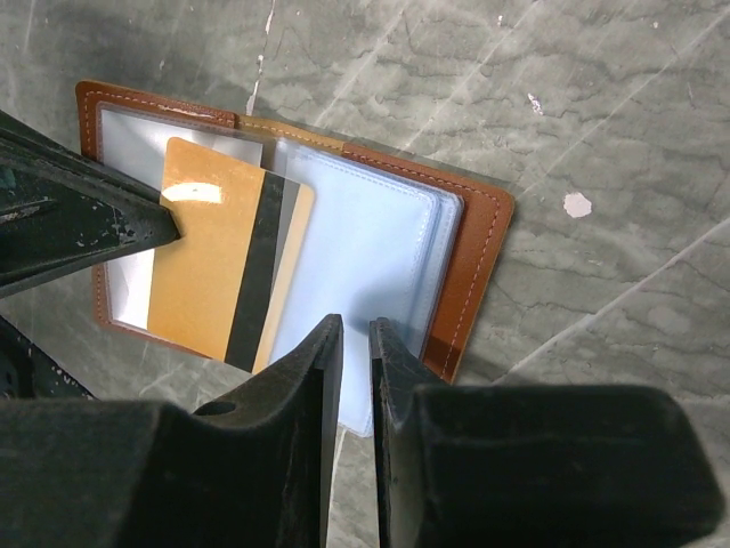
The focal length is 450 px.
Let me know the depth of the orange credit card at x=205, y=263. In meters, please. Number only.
0.168
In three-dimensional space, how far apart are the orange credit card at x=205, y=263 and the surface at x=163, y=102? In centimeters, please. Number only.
7.0
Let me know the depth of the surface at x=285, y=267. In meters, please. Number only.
0.163
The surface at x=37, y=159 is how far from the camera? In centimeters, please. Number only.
14.2
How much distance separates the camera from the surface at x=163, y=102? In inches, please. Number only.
7.1
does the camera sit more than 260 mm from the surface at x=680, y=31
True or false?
False.
